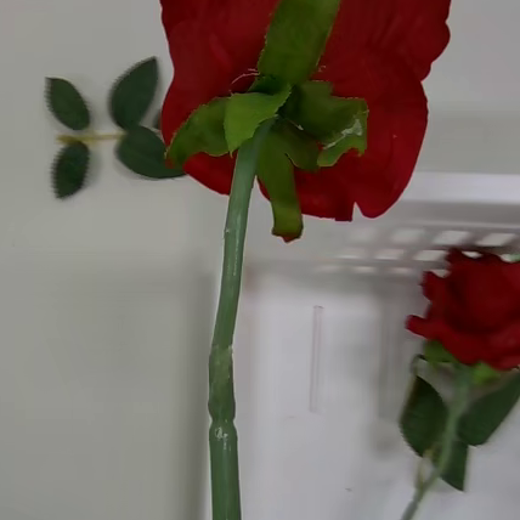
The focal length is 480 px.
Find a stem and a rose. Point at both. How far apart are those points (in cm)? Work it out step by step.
Stem: pixel (464, 377), depth ≈ 28.3 cm
Rose: pixel (476, 309), depth ≈ 26.0 cm
Difference in the image plane ≈ 4.0 cm
Depth difference = 28.3 − 26.0 = 2.3 cm
Straight-line distance = √(difference in the image plane² + depth difference²) = √(4.0² + 2.3²) = 4.6 cm
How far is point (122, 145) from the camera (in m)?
0.358
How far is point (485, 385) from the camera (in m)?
0.284
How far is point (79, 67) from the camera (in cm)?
36.9
